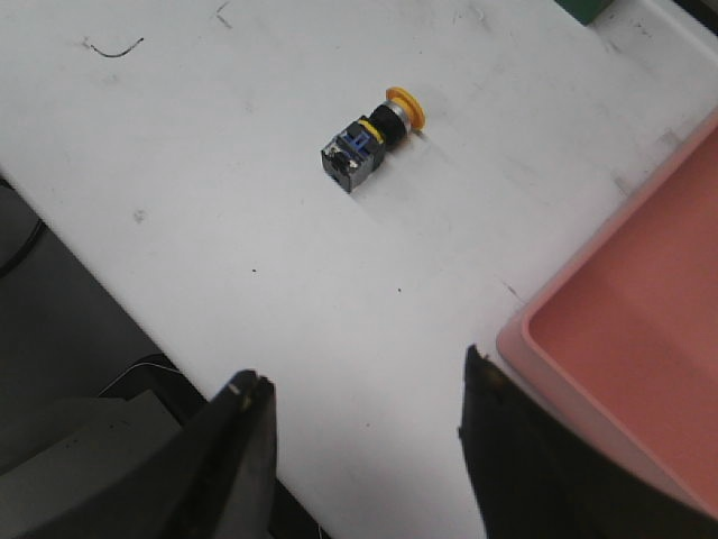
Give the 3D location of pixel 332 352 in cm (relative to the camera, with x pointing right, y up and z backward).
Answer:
(-1.6, -6.7, -38.7)

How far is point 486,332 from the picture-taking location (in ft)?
1.28

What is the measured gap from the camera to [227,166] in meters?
0.42

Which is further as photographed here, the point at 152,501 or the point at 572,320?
the point at 572,320

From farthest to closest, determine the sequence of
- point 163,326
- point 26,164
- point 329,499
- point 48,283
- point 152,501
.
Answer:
1. point 48,283
2. point 26,164
3. point 163,326
4. point 329,499
5. point 152,501

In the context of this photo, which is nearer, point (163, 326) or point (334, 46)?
point (163, 326)

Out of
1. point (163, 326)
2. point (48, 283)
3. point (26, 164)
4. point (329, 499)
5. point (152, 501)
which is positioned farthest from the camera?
point (48, 283)

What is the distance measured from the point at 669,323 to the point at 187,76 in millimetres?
398

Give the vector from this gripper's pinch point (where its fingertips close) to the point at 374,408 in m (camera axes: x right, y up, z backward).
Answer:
(0.010, -0.072, -0.262)

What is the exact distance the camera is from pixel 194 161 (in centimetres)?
41.8

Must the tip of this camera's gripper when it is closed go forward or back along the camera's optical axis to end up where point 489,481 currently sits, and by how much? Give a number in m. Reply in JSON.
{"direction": "back", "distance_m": 0.017}

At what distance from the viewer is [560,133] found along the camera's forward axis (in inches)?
16.79

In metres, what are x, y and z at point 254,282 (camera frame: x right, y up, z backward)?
(-0.073, -0.019, -0.398)

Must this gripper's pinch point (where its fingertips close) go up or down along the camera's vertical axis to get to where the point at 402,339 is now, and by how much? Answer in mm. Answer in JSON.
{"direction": "down", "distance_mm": 27}

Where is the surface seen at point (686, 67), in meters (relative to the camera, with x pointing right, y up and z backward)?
(0.260, 0.148, -0.439)

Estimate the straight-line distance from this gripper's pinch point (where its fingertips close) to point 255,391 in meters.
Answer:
0.03

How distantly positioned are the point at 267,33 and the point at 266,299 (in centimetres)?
21.4

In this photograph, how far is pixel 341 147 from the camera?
1.272 feet

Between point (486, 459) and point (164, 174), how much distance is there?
36.9cm

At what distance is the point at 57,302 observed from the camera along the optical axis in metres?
1.13

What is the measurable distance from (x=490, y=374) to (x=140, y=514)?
0.06m

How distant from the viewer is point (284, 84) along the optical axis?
0.43 meters

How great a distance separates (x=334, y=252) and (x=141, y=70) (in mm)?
210

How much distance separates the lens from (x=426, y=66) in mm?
440

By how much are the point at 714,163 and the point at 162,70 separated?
42.6cm

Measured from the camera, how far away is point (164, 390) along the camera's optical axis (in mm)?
949
